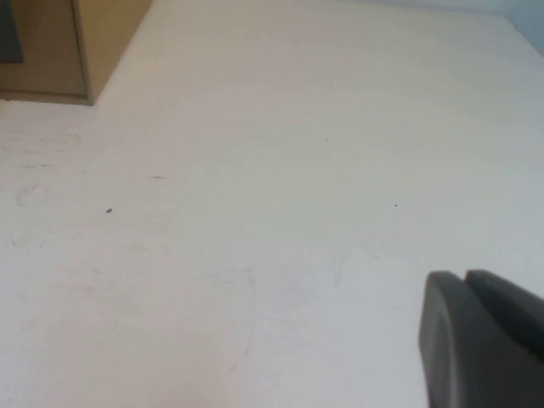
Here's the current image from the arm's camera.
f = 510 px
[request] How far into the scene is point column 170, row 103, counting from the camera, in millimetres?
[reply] 454 mm
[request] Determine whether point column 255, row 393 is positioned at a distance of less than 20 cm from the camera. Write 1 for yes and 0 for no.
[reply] 0
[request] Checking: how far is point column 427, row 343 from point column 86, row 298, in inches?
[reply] 8.4 in
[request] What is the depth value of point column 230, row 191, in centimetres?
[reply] 36.1 cm
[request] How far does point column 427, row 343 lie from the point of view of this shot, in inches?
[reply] 4.5 in
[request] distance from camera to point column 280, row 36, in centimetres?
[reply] 59.0 cm
